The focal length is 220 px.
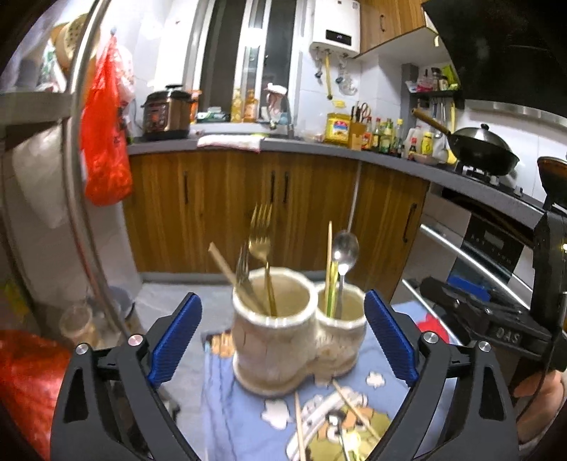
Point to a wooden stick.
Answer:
[227,268]

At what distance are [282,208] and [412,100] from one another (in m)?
1.173

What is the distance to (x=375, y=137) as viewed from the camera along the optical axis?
1146mm

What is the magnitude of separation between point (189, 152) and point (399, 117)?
1356mm

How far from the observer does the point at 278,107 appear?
1160 millimetres

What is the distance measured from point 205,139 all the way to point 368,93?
116.6cm

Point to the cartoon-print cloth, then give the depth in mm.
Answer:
(248,415), 200 mm

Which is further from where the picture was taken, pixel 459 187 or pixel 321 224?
pixel 321 224

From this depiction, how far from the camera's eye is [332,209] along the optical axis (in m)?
1.098

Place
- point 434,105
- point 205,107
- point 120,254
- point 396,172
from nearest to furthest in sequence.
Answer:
point 396,172 → point 120,254 → point 434,105 → point 205,107

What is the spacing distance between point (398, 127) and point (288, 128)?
707 mm

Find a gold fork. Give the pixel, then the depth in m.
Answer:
(261, 245), 0.243 m

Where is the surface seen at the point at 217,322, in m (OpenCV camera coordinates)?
(-0.316, 0.416, 0.944)

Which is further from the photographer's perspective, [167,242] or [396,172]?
[167,242]

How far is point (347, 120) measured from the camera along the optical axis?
124.4cm

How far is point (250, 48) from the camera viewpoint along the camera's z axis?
47.07 inches

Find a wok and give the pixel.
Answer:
[484,151]

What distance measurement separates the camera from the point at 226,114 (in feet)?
4.313

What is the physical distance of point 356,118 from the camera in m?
1.260

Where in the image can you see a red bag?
(106, 135)

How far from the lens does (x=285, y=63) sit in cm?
131.8

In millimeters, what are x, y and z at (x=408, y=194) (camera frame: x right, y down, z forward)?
(448, -146, 687)

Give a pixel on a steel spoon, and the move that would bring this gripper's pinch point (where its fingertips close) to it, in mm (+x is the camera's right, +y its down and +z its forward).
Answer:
(346,248), offset (82, -16, 151)
